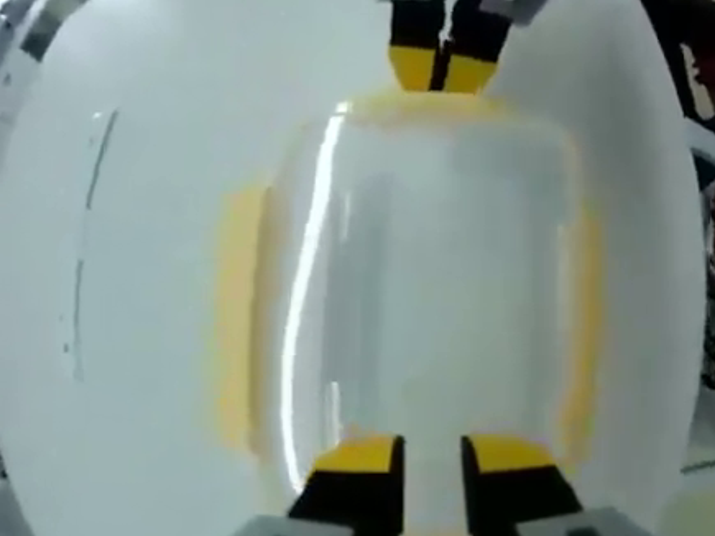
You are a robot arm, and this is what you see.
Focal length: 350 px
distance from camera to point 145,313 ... 24.9 cm
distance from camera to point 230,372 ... 22.4 cm
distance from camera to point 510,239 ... 19.1 cm
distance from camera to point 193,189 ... 24.9 cm
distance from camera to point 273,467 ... 21.0 cm
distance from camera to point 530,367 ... 18.0 cm
